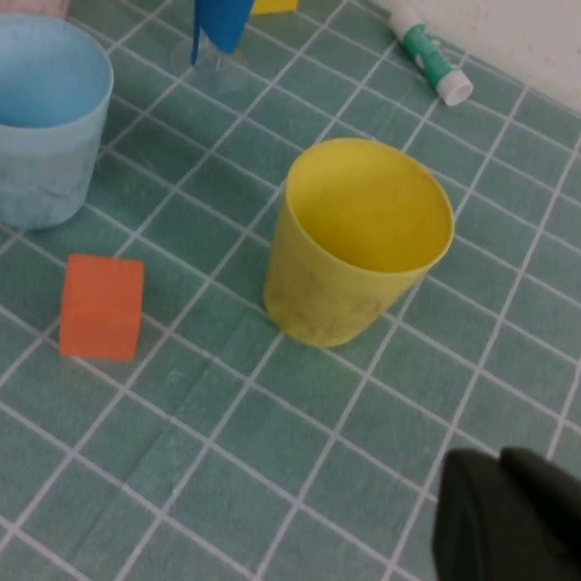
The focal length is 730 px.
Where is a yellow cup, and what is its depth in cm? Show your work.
Pixel: (355, 242)
Opposite edges: (265, 307), (417, 162)
Size in the image = √((417 − 265)² + (307 − 162)²) = 210 px
True size ≈ 10.3 cm
Distance from the camera = focal length × true size / size in the image = 730 × 10.3 / 210 = 35.8 cm
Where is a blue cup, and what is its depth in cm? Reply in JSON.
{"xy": [26, 115], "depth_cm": 39.9}
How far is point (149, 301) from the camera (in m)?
0.385
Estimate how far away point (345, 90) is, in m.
0.512
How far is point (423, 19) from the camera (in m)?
0.565
